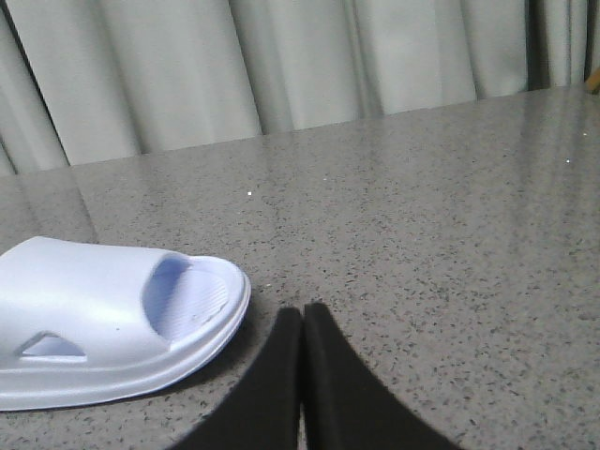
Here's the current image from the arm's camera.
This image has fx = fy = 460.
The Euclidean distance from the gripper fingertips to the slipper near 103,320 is 0.137 m.
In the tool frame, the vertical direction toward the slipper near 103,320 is down.
